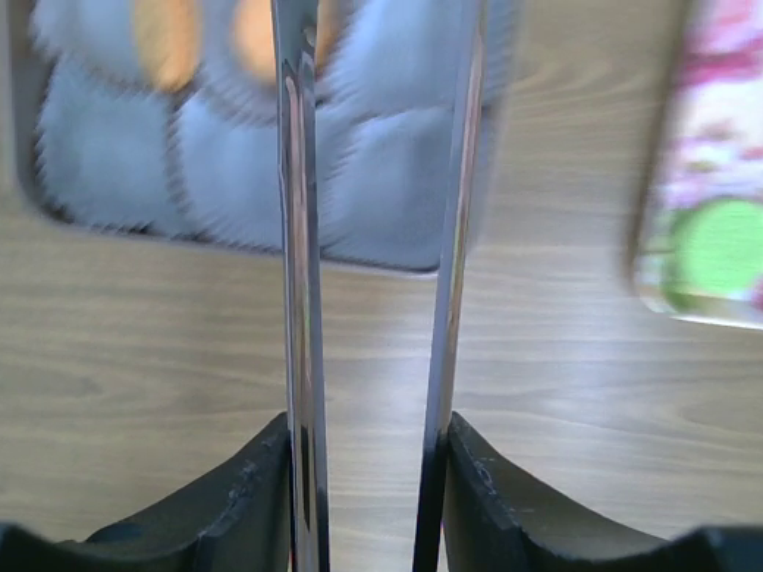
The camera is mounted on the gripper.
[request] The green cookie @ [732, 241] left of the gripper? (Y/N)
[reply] N
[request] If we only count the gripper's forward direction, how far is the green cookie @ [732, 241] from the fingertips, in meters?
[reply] about 0.128 m
